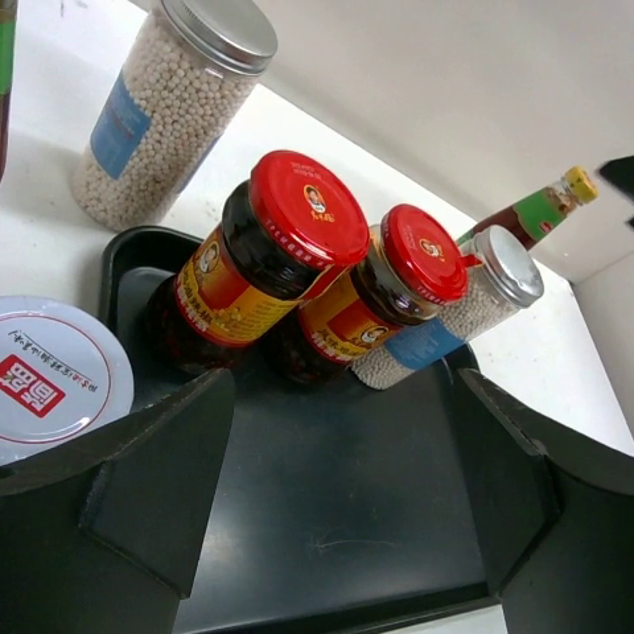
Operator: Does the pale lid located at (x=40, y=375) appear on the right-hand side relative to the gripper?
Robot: No
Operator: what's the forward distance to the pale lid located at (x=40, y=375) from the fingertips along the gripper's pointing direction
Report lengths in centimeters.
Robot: It's 0.9cm.
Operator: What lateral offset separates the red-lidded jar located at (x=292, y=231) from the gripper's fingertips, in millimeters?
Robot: From here, 23mm to the left.
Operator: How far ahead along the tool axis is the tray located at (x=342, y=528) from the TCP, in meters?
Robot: 0.026m along the approach axis.
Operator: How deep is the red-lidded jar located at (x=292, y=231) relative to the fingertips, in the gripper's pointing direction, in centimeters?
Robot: About 8.9cm, forward only.
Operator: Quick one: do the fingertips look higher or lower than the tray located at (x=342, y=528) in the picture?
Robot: The fingertips are higher in the picture.
